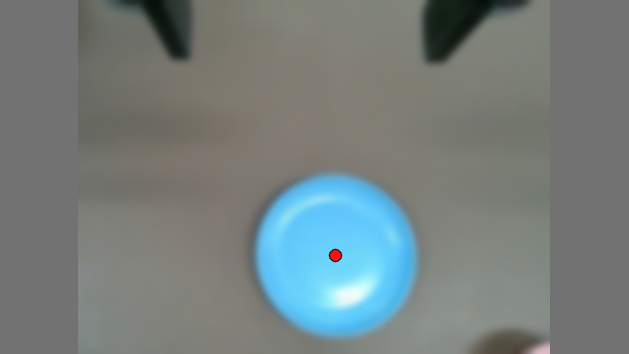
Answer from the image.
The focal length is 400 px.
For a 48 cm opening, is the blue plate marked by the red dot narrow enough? Yes.
